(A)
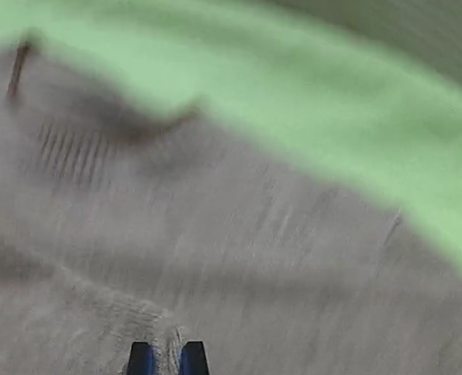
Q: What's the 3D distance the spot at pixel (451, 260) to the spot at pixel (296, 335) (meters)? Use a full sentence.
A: As the crow flies, the spot at pixel (451, 260) to the spot at pixel (296, 335) is 0.087 m.
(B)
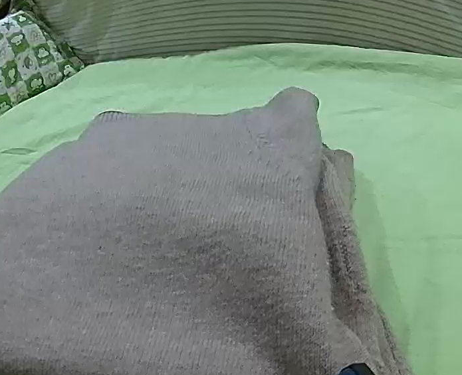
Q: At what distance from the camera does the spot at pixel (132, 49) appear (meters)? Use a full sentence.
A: Relative to the camera, the spot at pixel (132, 49) sits at a depth of 0.668 m.
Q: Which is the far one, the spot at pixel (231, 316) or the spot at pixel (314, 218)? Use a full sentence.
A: Out of the spot at pixel (231, 316) and the spot at pixel (314, 218), the one further from the camera is the spot at pixel (314, 218).
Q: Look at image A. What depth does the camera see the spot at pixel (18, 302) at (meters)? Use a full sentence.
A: The spot at pixel (18, 302) lies at roughly 0.140 m from the camera.
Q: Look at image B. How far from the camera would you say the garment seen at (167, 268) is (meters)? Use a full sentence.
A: The distance between the lens and the garment seen at (167, 268) is 0.167 m.
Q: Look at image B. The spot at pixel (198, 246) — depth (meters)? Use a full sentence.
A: From the lens, the spot at pixel (198, 246) is about 0.169 m away.
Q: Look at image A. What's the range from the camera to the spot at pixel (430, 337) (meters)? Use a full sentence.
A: The distance between the camera and the spot at pixel (430, 337) comes out to 0.149 m.
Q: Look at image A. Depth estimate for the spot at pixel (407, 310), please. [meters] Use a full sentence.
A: From the look of it, the spot at pixel (407, 310) is 0.157 m from the camera.
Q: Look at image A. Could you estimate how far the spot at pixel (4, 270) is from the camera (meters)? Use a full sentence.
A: The distance between the lens and the spot at pixel (4, 270) is 0.148 m.
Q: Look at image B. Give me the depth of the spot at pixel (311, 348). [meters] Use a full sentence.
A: The camera depth at the spot at pixel (311, 348) is 0.125 m.
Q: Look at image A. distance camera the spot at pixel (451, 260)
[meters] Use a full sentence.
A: The camera sees the spot at pixel (451, 260) at a depth of 0.173 m.
